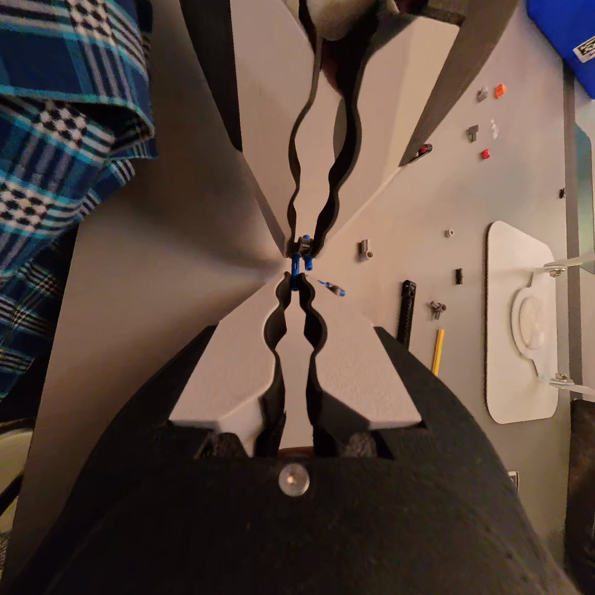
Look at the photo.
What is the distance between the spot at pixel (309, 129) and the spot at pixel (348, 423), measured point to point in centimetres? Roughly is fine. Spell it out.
Twenty centimetres
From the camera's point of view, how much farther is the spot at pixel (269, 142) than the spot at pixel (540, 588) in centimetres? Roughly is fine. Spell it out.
Six centimetres
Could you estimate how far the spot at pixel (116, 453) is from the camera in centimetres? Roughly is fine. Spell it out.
Six centimetres
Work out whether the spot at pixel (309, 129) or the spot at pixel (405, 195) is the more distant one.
The spot at pixel (405, 195)
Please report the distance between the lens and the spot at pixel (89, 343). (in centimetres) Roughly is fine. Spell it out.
Twelve centimetres
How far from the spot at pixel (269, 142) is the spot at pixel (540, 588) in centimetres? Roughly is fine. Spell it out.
Thirteen centimetres
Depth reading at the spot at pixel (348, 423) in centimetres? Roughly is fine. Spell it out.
Seven centimetres
